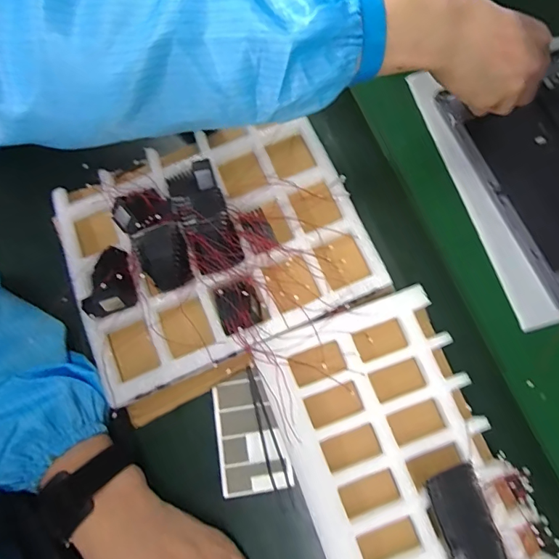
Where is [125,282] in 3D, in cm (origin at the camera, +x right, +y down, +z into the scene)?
(-12.6, 0.3, 35.1)

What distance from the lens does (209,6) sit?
25.2 centimetres

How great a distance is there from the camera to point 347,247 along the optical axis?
39.7cm

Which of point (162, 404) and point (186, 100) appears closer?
point (186, 100)

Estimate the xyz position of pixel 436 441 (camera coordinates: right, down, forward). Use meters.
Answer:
(0.122, 0.126, 0.334)

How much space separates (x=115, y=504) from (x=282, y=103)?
30.4 centimetres

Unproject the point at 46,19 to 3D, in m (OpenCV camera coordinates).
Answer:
(-0.129, -0.144, 0.239)

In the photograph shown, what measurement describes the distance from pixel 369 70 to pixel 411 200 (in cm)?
15.7

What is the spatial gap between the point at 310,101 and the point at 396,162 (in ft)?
0.529

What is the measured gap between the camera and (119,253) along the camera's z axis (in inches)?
14.49

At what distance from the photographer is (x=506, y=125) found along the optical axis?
446 millimetres

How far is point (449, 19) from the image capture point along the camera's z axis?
0.308m

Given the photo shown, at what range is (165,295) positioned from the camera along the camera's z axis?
36.3 cm

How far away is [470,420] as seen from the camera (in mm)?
337

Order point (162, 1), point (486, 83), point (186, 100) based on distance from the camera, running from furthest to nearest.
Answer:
point (486, 83)
point (186, 100)
point (162, 1)

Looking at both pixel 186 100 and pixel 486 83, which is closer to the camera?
pixel 186 100

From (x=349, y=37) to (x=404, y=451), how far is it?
0.304 meters

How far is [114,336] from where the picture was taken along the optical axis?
1.231 feet

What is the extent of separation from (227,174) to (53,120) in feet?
0.722

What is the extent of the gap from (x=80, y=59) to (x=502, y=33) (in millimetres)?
307

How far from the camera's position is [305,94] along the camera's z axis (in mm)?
297

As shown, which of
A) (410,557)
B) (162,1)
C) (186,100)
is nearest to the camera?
(162,1)

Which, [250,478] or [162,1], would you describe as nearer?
[162,1]
